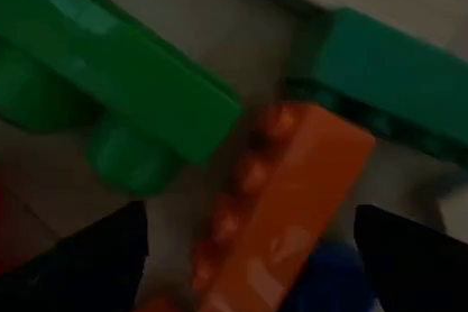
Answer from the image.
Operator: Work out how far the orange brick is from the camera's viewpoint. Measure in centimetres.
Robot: 9.3
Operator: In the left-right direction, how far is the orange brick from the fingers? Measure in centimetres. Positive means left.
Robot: -0.5
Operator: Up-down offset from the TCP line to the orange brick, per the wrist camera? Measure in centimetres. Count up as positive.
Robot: 0.9
